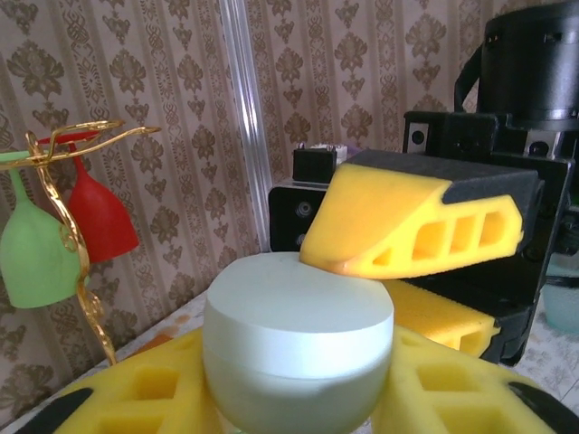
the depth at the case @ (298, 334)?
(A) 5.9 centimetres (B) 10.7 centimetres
(A)
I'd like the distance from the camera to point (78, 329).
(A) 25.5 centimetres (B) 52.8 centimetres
(B)
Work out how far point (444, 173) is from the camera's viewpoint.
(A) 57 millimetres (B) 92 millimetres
(B)
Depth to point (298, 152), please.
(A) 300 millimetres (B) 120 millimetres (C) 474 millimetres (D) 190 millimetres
(D)
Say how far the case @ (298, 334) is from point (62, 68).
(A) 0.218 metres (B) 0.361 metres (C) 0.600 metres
(C)
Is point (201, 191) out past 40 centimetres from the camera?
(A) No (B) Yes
(B)
